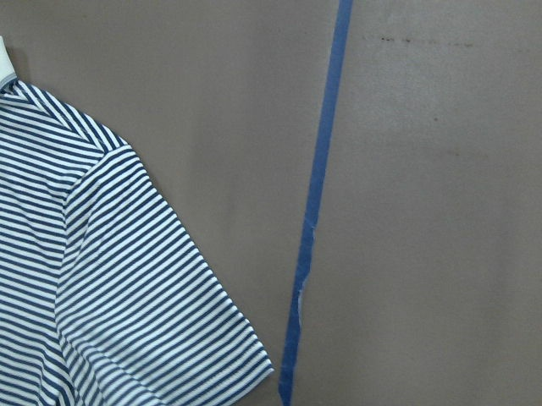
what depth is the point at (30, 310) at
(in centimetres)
29.4 cm

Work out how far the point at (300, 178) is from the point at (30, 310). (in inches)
8.9 in

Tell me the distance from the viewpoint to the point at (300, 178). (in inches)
11.3 in

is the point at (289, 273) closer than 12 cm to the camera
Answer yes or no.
no

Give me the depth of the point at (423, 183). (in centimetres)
27.4 cm

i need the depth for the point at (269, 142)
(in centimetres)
29.4 cm

